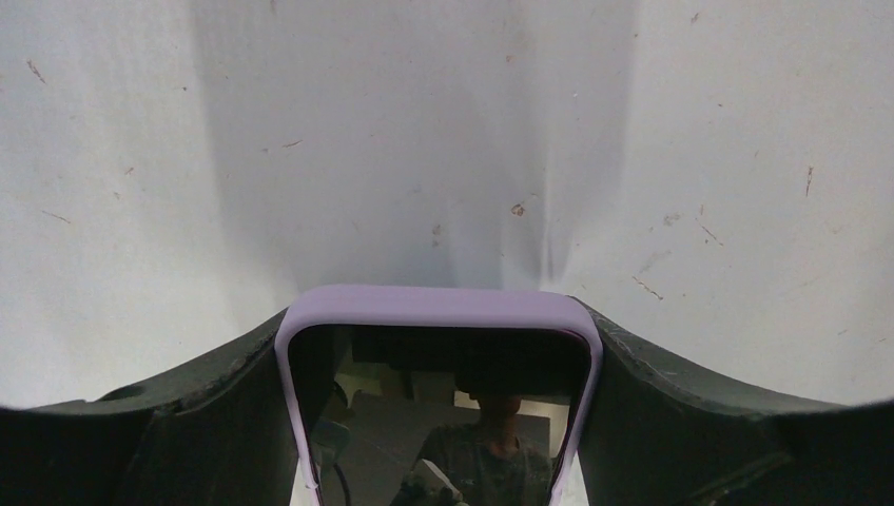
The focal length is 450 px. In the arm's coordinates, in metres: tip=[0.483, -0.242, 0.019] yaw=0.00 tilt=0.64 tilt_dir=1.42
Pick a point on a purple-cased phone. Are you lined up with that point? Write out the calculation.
Purple-cased phone: at (343, 305)
Spot straight below the gripper: (442, 307)
Error right in the picture ≈ -0.029 m
Error up in the picture ≈ 0.013 m
Picture right, in the arm's axes = (cos(yaw), sin(yaw)) = (cos(0.00), sin(0.00)) = (1.000, 0.000)
Picture up, in the arm's axes = (-sin(yaw), cos(yaw)) = (0.000, 1.000)
Move = error right × picture right + error up × picture up = -0.029 × (1.000, 0.000) + 0.013 × (0.000, 1.000) = (-0.029, 0.013) m
Goal = tip + move = (0.483, -0.242) + (-0.029, 0.013) = (0.454, -0.229) m
Length of the move = √((-0.029)² + 0.013²) = 0.032 m
Lined up (within 0.02 m)? 0.032 ≥ 0.02, so no
